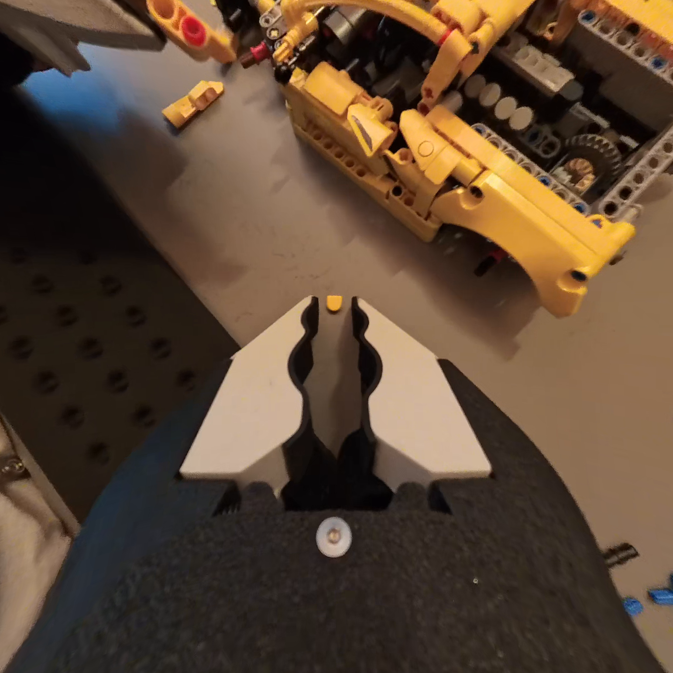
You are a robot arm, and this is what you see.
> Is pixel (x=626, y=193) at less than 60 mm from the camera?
no
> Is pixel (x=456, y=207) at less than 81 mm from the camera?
no
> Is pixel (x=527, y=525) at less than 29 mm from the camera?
no
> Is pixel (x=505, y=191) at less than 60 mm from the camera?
no
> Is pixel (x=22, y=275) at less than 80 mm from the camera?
no
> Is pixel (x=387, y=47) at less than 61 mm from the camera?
no
